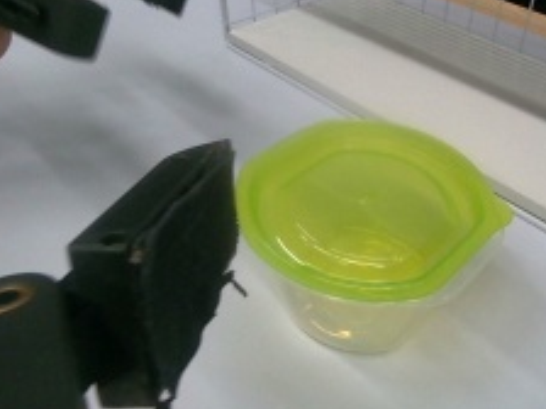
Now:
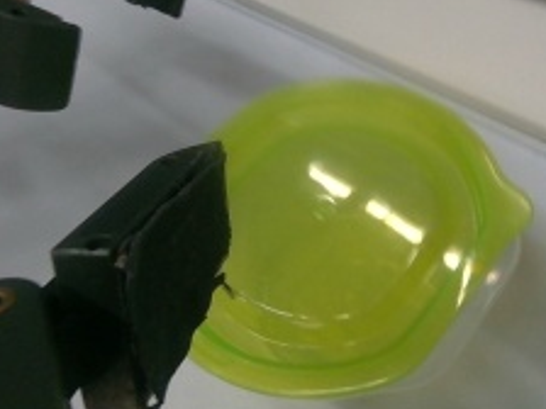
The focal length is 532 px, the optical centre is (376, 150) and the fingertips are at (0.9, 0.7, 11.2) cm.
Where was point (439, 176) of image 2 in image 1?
[443, 195]
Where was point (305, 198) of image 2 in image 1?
[338, 201]
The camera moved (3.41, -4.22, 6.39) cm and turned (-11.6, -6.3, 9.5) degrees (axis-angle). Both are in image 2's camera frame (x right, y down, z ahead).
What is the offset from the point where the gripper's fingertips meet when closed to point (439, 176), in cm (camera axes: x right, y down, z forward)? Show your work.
Same point in image 1: (443, 195)
Lens distortion: small
Corrected for the turn = (443, 195) rotated by (11.6, 6.3, -9.5) degrees = (502, 70)
Shift in y = 70 - 176 = -106 px
Pixels from centre = 70 - 150 = -80 px
Depth = (focal length * move down - pixels from centre * move ahead) / shift = (532 * (-4.22) - (-80) * 6.39) / (-106) = (-2245.04 - (-511.2)) / (-106) = -1733.84 / (-106) = 16.4 cm
Right of the camera = (x - centre x) * depth / focal length = (439 - 376) * 16.4 / 532 = 1.9 cm
Down from the camera = (y - centre y) * depth / focal length = (176 - 150) * 16.4 / 532 = 0.8 cm
From the fingertips = (right, down, depth) - fingertips = (1.9, 0.8, 16.4) - (0.9, 0.7, 11.2) = (1.0, 0.1, 5.2) cm
Would the fingertips close on that exact spot? no
